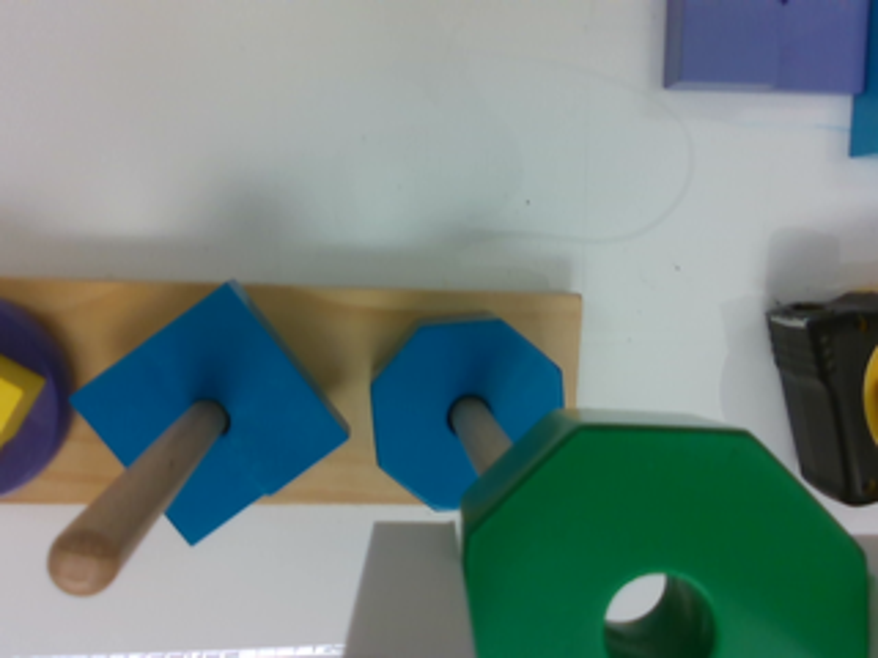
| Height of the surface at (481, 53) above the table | 0 mm. |
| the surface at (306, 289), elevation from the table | 18 mm. |
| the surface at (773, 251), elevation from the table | 0 mm. |
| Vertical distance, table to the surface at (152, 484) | 144 mm. |
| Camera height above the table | 345 mm. |
